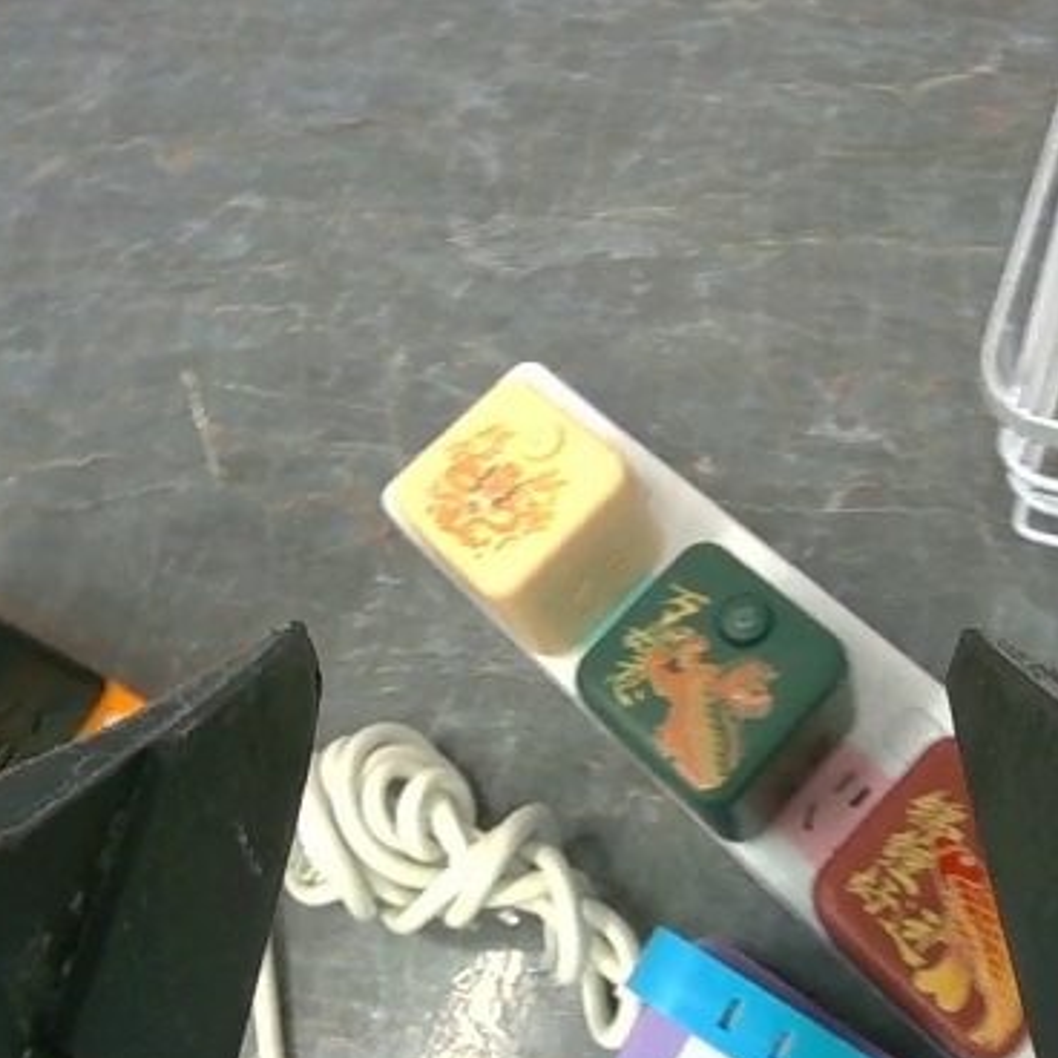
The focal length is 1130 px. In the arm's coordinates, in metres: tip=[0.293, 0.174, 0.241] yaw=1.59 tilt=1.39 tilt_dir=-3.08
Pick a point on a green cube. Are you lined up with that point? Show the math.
Green cube: at (711, 668)
Where the gripper would land, going straight down: (782, 929)
Error right in the picture: about -0.008 m
Error up in the picture: about 0.050 m
Picture right, in the arm's axes = (cos(yaw), sin(yaw)) = (cos(1.59), sin(1.59)) = (-0.019, 1.000)
Picture up, in the arm's axes = (-sin(yaw), cos(yaw)) = (-1.000, -0.019)
Move = error right * picture right + error up * picture up = -0.008 * (-0.019, 1.000) + 0.050 * (-1.000, -0.019) = (-0.050, -0.009) m
Target = tip + move = (0.293, 0.174) + (-0.050, -0.009) = (0.243, 0.165) m
Length of the move = sqrt((-0.050)^2 + (-0.009)^2) = 0.051 m
Lined up (within 0.02 m)? 0.051 >= 0.02, so no
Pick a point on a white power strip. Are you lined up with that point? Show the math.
White power strip: at (817, 794)
Where the gripper would land, going straight down: (782, 929)
Error right in the picture: about 0.015 m
Error up in the picture: about 0.031 m
Picture right, in the arm's axes = (cos(yaw), sin(yaw)) = (cos(1.59), sin(1.59)) = (-0.019, 1.000)
Picture up, in the arm's axes = (-sin(yaw), cos(yaw)) = (-1.000, -0.019)
Move = error right * picture right + error up * picture up = 0.015 * (-0.019, 1.000) + 0.031 * (-1.000, -0.019) = (-0.031, 0.014) m
Target = tip + move = (0.293, 0.174) + (-0.031, 0.014) = (0.262, 0.188) m
Length of the move = sqrt((-0.031)^2 + 0.014^2) = 0.034 m
Lined up (within 0.02 m)? 0.034 >= 0.02, so no
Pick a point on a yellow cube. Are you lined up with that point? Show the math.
Yellow cube: at (513, 504)
Where the gripper would land, going straight down: (782, 929)
Error right in the picture: about -0.063 m
Error up in the picture: about 0.103 m
Picture right, in the arm's axes = (cos(yaw), sin(yaw)) = (cos(1.59), sin(1.59)) = (-0.019, 1.000)
Picture up, in the arm's axes = (-sin(yaw), cos(yaw)) = (-1.000, -0.019)
Move = error right * picture right + error up * picture up = -0.063 * (-0.019, 1.000) + 0.103 * (-1.000, -0.019) = (-0.102, -0.065) m
Target = tip + move = (0.293, 0.174) + (-0.102, -0.065) = (0.191, 0.109) m
Length of the move = sqrt((-0.102)^2 + (-0.065)^2) = 0.121 m
Lined up (within 0.02 m)? 0.121 >= 0.02, so no
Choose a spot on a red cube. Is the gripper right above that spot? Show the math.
Red cube: at (941, 889)
Where the gripper would land, going straight down: (782, 929)
Error right in the picture: about 0.043 m
Error up in the picture: about -0.007 m, after correcting for the viewing angle (in raw pixels, the point is above the landing spot)
Picture right, in the arm's axes = (cos(yaw), sin(yaw)) = (cos(1.59), sin(1.59)) = (-0.019, 1.000)
Picture up, in the arm's axes = (-sin(yaw), cos(yaw)) = (-1.000, -0.019)
Move = error right * picture right + error up * picture up = 0.043 * (-0.019, 1.000) + (-0.007) * (-1.000, -0.019) = (0.006, 0.043) m
Target = tip + move = (0.293, 0.174) + (0.006, 0.043) = (0.299, 0.217) m
Length of the move = sqrt(0.006^2 + 0.043^2) = 0.043 m
Lined up (within 0.02 m)? 0.043 >= 0.02, so no
